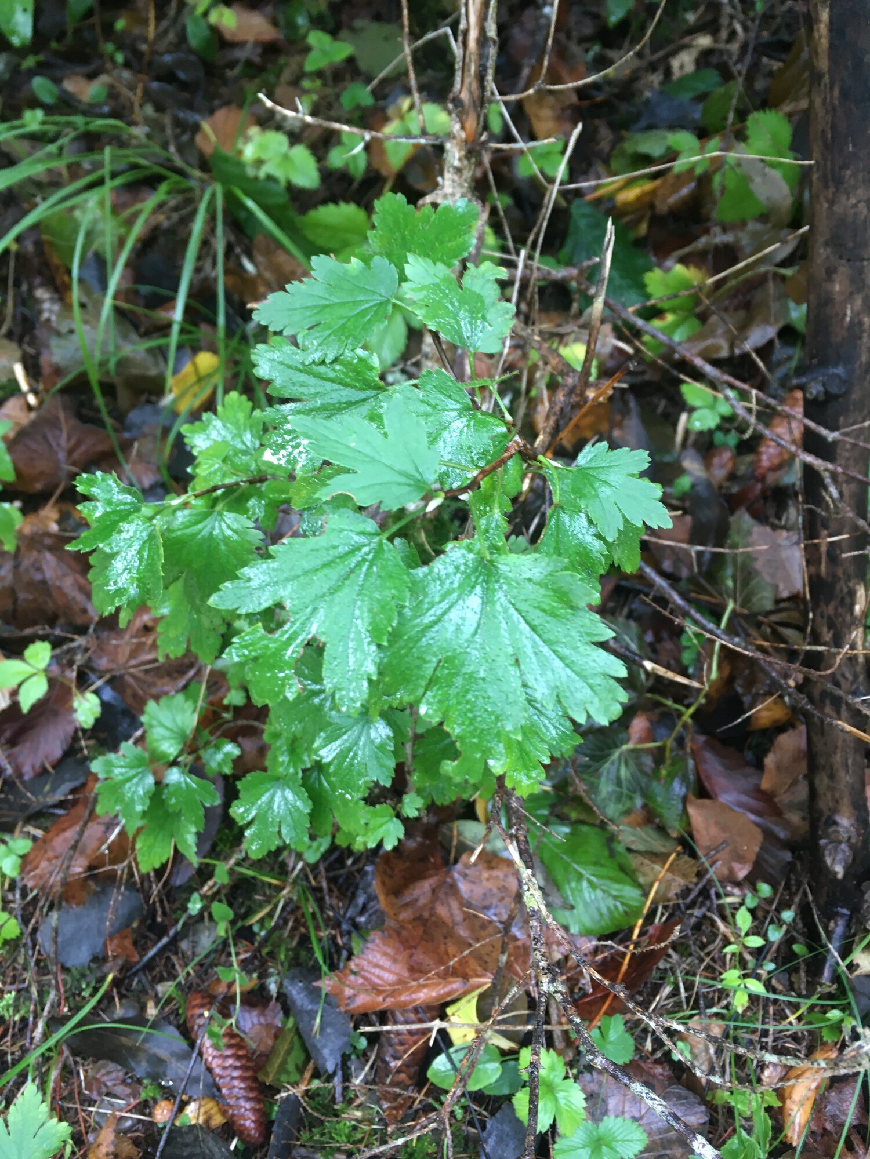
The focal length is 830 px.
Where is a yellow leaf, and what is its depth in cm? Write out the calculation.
Pixel: (801, 1094)
Endpoints: (785, 1139), (827, 1043)
Size in the image = sqrt((827 - 785)**2 + (1139 - 1043)**2) = 105 px
True size ~ 4.6 cm
Depth = focal length * true size / size in the image = 830 * 4.6 / 105 = 36.4 cm
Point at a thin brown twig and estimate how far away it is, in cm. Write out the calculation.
Pixel: (579, 385)
Endpoints: (546, 452), (611, 220)
Size in the image = sqrt((611 - 546)**2 + (452 - 220)**2) = 241 px
True size ~ 11.3 cm
Depth = focal length * true size / size in the image = 830 * 11.3 / 241 = 38.9 cm
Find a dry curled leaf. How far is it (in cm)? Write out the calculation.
Pixel: (435, 930)
Endpoints: (340, 1005), (511, 868)
Size in the image = sqrt((511 - 340)**2 + (1005 - 868)**2) = 219 px
True size ~ 10.9 cm
Depth = focal length * true size / size in the image = 830 * 10.9 / 219 = 41.3 cm
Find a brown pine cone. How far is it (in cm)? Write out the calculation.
Pixel: (231, 1072)
Endpoints: (195, 990), (261, 1143)
Size in the image = sqrt((261 - 195)**2 + (1143 - 990)**2) = 167 px
True size ~ 8.3 cm
Depth = focal length * true size / size in the image = 830 * 8.3 / 167 = 41.3 cm
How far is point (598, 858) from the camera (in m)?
0.412
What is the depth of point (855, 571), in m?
0.394
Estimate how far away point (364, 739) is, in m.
0.346
